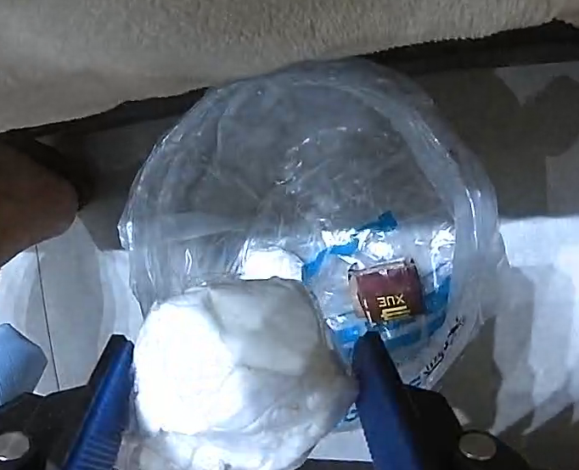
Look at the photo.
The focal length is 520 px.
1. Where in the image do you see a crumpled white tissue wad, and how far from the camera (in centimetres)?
x=238, y=379, 9.9 cm
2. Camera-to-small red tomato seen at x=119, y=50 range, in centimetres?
Small red tomato not found
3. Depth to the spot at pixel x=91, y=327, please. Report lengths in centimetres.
59.0
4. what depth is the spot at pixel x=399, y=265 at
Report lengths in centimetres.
42.2
